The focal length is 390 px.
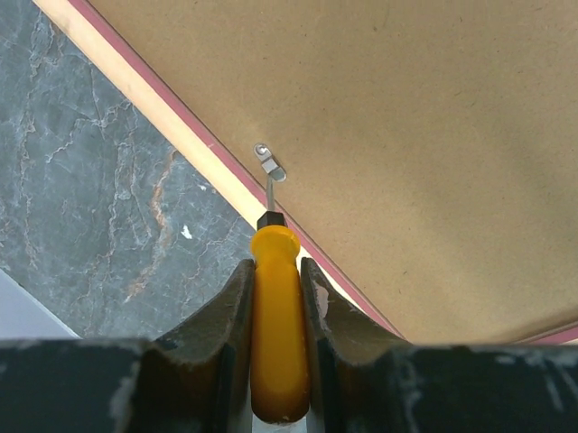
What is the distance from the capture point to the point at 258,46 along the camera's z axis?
6.97 inches

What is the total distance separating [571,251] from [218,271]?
0.663ft

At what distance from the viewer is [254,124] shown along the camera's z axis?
0.196 meters

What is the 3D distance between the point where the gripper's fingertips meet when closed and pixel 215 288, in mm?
139

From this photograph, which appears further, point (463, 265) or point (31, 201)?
point (31, 201)

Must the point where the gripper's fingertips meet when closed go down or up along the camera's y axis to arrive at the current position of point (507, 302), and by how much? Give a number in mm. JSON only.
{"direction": "down", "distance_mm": 28}

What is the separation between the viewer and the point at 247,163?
0.208m

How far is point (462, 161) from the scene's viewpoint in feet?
0.592

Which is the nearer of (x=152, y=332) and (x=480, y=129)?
(x=480, y=129)

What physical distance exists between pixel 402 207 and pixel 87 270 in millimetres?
242

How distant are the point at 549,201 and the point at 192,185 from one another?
0.187m

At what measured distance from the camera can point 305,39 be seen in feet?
0.560

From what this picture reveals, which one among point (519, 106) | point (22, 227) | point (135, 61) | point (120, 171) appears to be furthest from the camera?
point (22, 227)

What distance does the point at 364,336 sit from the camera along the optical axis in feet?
0.252

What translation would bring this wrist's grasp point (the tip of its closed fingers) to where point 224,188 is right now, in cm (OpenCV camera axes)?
(-3.1, -3.4, 5.9)

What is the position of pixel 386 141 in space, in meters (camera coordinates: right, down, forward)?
(0.046, -0.036, 0.185)

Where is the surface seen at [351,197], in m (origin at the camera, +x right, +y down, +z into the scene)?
(0.032, -0.010, 0.204)

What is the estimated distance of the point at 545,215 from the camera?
184mm

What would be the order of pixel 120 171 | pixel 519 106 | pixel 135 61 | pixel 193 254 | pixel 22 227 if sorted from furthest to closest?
1. pixel 22 227
2. pixel 193 254
3. pixel 120 171
4. pixel 135 61
5. pixel 519 106

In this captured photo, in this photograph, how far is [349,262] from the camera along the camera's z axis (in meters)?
0.225

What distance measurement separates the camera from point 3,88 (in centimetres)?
23.3

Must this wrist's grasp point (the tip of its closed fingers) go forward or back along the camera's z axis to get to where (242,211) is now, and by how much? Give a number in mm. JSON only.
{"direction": "forward", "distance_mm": 66}

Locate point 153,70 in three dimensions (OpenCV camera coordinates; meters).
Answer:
(-0.068, -0.073, 0.195)

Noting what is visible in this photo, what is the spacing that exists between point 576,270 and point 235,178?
17.7 centimetres

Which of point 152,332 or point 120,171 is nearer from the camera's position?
point 120,171

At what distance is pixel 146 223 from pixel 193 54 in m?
0.122

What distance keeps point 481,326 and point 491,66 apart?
14.4cm
